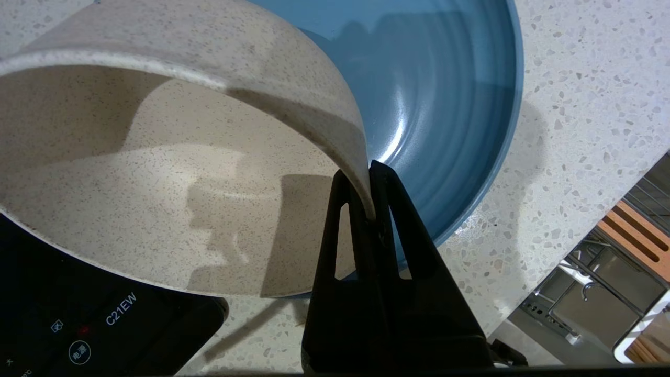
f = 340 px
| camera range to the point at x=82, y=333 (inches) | 7 |
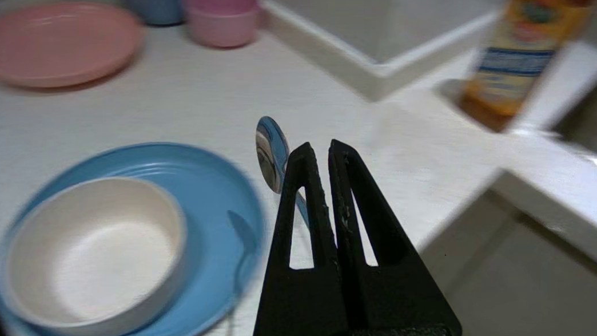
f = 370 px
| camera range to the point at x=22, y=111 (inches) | 17 |
